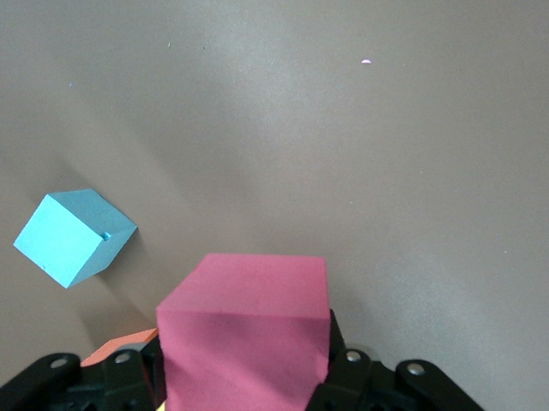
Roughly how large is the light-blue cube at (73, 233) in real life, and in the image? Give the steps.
Real size ≈ 8.1 cm
Edge pixels: (44, 270), (103, 198)
Apparent size = √((103 - 44)² + (270 - 198)²) = 93 px
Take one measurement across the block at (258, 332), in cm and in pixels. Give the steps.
Real size ≈ 5.9 cm
Edge pixels: (159, 332), (328, 332)
Apparent size = 328 - 159 = 169 px
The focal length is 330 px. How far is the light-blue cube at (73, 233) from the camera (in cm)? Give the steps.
Depth = focal length · real size / apparent size = 330 · 8.1 / 93 = 28.7 cm
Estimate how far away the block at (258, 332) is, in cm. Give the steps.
Depth = focal length · real size / apparent size = 330 · 5.9 / 169 = 11.5 cm
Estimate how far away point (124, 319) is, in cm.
35.0
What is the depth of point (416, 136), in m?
0.30
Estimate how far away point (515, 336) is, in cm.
31.0
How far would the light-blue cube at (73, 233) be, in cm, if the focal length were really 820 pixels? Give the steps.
Depth = focal length · real size / apparent size = 820 · 8.1 / 93 = 71.4 cm
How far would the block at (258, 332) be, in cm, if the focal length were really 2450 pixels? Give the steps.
Depth = focal length · real size / apparent size = 2450 · 5.9 / 169 = 85.5 cm
